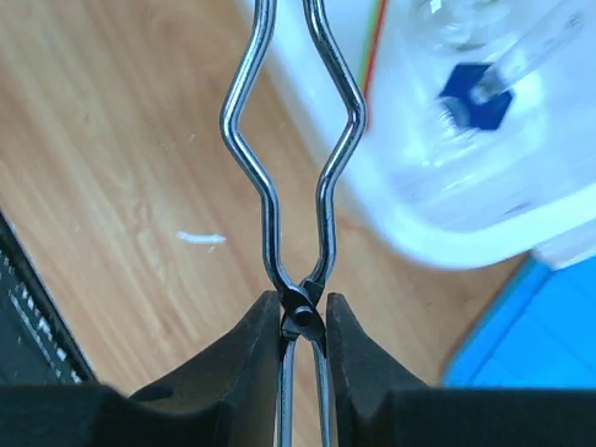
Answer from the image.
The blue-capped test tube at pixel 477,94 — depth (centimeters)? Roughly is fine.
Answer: 35
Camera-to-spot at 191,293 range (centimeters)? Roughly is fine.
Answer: 34
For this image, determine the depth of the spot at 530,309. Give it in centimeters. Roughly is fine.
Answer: 35
